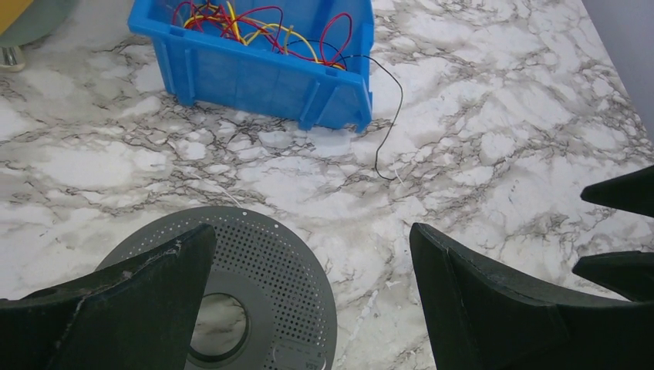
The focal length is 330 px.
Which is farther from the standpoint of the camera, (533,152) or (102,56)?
(533,152)

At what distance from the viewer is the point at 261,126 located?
395 mm

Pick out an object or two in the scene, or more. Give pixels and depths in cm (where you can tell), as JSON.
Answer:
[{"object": "blue bin", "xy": [254, 78], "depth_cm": 32.4}, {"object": "dark perforated spool", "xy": [261, 270], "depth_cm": 28.2}, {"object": "thin black wire", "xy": [396, 116]}]

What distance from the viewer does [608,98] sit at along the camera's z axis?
63.3cm

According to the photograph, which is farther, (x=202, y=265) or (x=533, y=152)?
(x=533, y=152)

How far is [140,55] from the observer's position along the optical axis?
0.376m

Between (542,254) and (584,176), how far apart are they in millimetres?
182

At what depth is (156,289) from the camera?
0.096m

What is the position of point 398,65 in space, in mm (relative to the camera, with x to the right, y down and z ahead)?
(101, -183, 493)

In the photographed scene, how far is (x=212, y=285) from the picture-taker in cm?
26.7

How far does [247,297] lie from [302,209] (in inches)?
5.15

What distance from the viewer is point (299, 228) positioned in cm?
37.1

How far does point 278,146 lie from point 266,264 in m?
0.157

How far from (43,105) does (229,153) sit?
184 mm

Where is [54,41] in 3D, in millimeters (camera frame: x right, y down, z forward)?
(-294, -157, 352)

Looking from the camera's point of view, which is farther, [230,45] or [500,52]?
[500,52]

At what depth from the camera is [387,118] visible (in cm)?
45.6

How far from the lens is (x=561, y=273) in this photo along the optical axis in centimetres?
46.7
